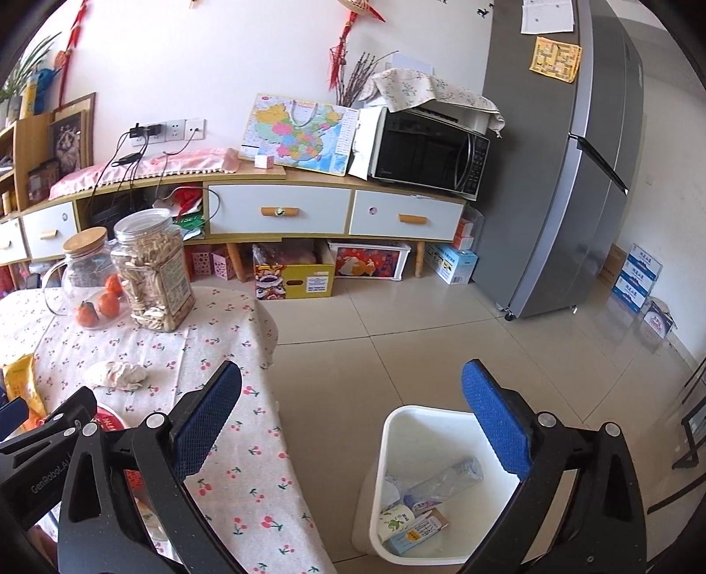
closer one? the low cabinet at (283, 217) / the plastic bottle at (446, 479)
plastic bottle
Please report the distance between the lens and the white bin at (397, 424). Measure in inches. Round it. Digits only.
13
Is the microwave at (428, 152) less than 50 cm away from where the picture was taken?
No
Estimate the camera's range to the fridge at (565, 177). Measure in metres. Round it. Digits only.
0.69
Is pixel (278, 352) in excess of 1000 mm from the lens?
No
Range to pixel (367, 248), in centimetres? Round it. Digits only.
105
